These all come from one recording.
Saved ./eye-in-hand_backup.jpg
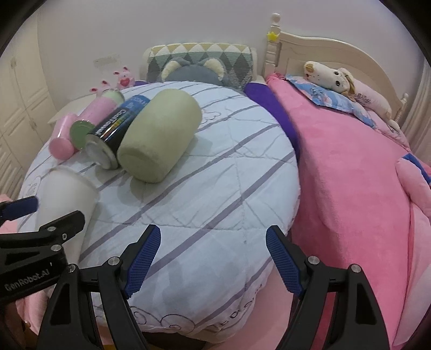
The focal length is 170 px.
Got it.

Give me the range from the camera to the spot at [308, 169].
approx. 49.2 centimeters
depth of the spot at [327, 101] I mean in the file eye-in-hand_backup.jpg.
approx. 68.1 centimeters
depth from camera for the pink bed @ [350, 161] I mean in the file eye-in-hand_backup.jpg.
approx. 45.1 centimeters
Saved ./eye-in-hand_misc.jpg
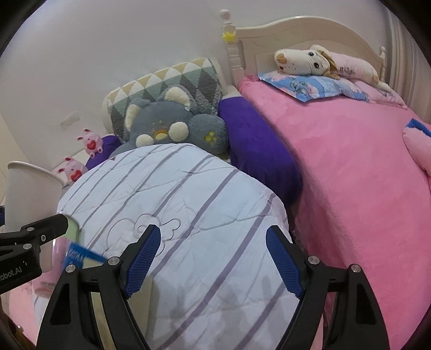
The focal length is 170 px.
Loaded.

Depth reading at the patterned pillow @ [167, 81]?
approx. 74.6 centimeters
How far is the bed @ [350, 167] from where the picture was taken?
approx. 36.6 centimeters
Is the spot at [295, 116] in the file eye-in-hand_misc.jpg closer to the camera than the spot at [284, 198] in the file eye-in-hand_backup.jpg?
no
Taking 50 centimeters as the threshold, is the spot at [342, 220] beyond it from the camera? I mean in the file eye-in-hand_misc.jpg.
no
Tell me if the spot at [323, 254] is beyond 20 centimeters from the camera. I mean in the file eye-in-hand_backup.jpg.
yes
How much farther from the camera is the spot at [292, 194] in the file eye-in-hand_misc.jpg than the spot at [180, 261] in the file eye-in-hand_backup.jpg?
36.0 centimeters
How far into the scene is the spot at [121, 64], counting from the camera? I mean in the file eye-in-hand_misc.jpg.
approx. 70.7 centimeters
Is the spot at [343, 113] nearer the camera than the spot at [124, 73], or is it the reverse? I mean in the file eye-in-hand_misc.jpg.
the spot at [343, 113]
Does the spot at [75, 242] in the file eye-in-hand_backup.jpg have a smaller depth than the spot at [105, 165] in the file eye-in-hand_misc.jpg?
yes
